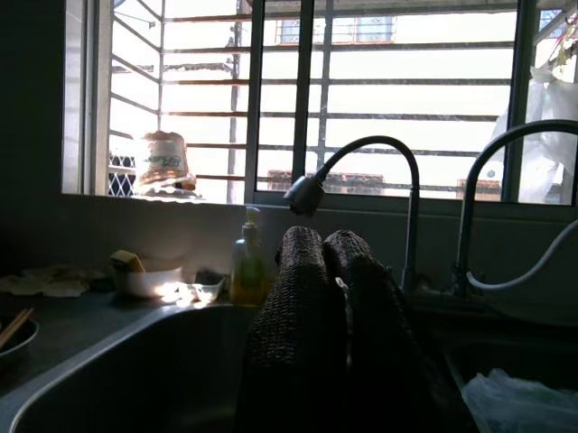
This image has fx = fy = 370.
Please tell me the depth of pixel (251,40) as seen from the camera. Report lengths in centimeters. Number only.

86.4

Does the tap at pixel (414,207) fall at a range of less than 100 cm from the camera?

Yes

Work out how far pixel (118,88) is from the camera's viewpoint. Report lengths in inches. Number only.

39.9

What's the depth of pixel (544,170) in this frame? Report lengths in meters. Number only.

0.732

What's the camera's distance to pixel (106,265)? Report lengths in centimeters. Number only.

83.9

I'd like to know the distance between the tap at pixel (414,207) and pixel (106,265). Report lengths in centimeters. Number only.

68.2

